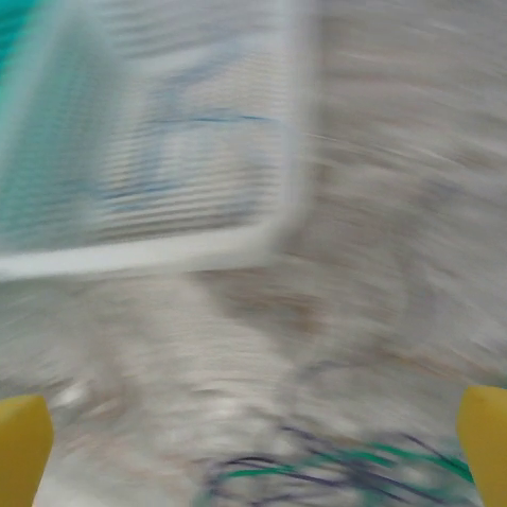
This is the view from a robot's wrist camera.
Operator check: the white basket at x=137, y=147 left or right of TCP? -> left
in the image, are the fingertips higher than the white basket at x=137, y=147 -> no
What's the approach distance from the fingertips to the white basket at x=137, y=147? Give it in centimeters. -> 36.9 centimeters
